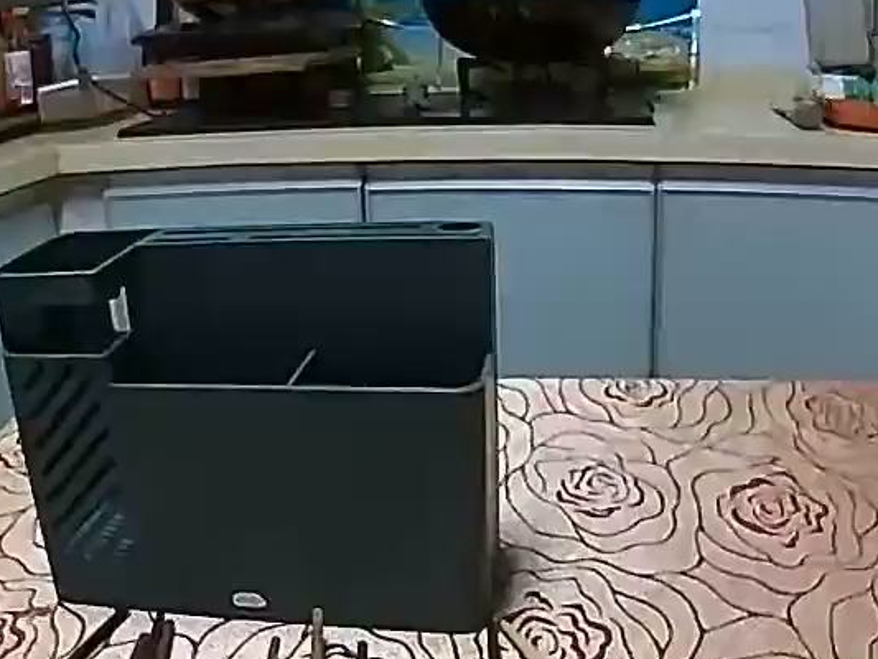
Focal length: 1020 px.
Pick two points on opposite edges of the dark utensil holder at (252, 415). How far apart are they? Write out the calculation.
Real size ≈ 17.0 cm
Edge pixels: (242, 229), (251, 615)
Size in pixels = √((251 − 242)² + (615 − 229)²) = 386 px
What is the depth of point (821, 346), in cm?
121.2
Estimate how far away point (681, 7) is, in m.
1.59
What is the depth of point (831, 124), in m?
1.21
